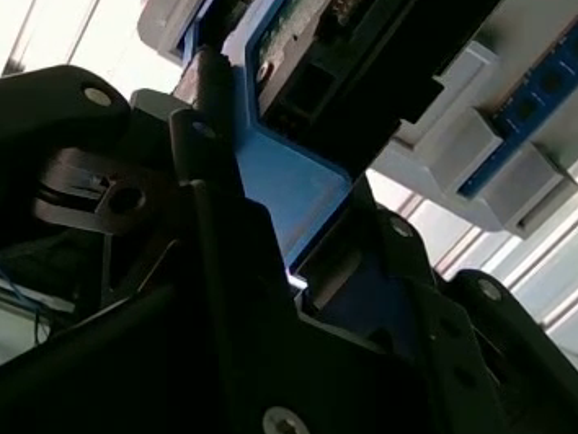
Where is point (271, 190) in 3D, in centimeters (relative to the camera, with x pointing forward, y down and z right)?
(12.9, -0.6, -0.4)

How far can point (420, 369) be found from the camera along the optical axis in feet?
0.29

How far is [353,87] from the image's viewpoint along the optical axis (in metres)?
0.12

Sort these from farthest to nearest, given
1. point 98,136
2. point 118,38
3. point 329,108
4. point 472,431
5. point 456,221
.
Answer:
point 456,221 → point 118,38 → point 329,108 → point 98,136 → point 472,431

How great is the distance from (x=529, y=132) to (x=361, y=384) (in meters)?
0.21

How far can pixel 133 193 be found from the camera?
107 millimetres

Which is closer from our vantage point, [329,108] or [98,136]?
[98,136]

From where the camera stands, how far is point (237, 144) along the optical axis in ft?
0.41

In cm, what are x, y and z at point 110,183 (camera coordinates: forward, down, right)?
(10.4, -0.6, -3.0)

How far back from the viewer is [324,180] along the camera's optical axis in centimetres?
12.8

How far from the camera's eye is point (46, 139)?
0.305ft

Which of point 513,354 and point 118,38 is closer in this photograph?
point 513,354

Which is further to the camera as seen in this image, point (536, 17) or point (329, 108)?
point (536, 17)

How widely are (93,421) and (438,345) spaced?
4.8 cm

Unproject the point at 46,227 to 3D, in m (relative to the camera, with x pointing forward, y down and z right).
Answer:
(0.105, 0.002, -0.041)

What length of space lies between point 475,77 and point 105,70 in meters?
0.16

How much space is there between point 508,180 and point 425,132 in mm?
52

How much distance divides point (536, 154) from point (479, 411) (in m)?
0.24

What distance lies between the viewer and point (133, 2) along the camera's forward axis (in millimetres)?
259

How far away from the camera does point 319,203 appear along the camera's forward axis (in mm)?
131

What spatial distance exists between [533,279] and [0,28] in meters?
0.30

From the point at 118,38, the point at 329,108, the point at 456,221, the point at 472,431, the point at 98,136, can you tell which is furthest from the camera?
the point at 456,221

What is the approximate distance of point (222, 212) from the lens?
0.296ft
